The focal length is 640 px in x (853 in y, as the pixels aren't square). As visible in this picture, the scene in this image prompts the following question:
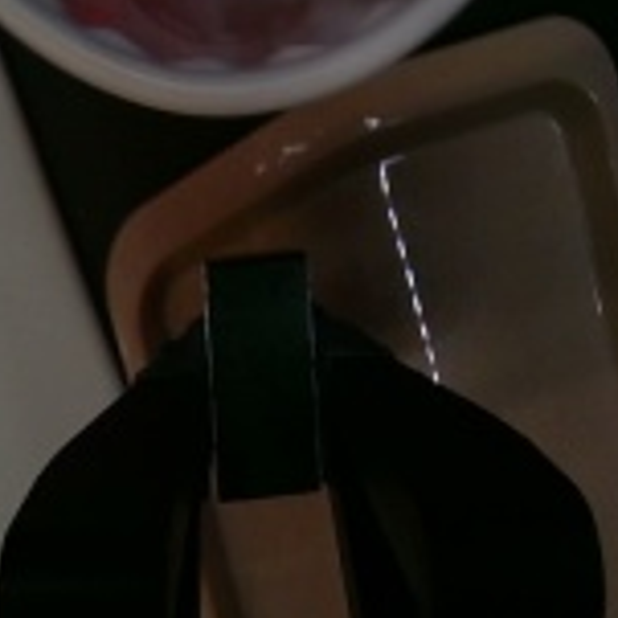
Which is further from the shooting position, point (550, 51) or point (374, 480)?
point (550, 51)

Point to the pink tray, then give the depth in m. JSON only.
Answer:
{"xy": [480, 202], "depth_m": 0.192}

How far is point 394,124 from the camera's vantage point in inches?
6.98

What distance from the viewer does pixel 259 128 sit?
17.1cm

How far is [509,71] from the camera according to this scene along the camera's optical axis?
178 mm

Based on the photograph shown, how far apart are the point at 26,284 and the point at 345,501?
0.375 feet

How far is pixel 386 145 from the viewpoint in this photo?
0.600 ft

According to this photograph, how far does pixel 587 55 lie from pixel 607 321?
5.9 cm

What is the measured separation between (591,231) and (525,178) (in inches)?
0.89

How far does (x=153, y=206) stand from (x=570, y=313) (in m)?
0.125

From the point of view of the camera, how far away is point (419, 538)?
7.7 cm

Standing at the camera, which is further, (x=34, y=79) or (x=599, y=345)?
(x=599, y=345)

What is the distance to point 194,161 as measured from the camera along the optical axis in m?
0.179

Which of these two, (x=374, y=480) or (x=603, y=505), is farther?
(x=603, y=505)

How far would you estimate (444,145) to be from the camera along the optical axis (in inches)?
7.43

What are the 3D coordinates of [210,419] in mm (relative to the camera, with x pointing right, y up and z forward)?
(-17, -14, 108)

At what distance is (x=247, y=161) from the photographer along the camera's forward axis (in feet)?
0.562

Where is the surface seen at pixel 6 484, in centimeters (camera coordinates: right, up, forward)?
(-9.2, -4.0, 18.6)
